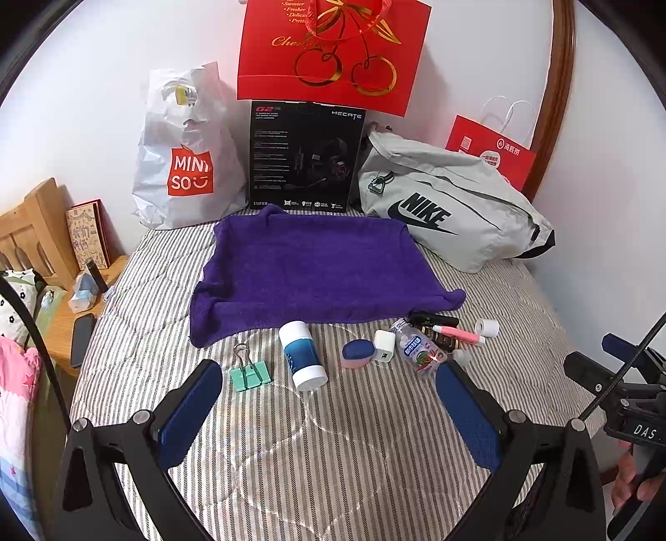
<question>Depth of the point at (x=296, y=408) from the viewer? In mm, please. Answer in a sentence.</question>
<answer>The point at (x=296, y=408) has a depth from the camera of 251 mm.</answer>
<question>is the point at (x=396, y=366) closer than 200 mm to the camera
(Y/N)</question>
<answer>N</answer>
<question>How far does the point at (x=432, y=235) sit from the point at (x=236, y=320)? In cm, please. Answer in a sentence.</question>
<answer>The estimated distance from the point at (x=432, y=235) to the point at (x=236, y=320) is 37.4 cm.</answer>
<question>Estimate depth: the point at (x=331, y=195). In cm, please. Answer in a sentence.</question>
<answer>Looking through the camera, the point at (x=331, y=195) is about 51.3 cm away.</answer>
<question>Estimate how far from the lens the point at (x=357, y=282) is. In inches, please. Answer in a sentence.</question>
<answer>Seen from the camera, the point at (x=357, y=282) lies at a depth of 15.4 in.</answer>
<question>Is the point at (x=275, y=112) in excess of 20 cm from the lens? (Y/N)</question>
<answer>Y</answer>
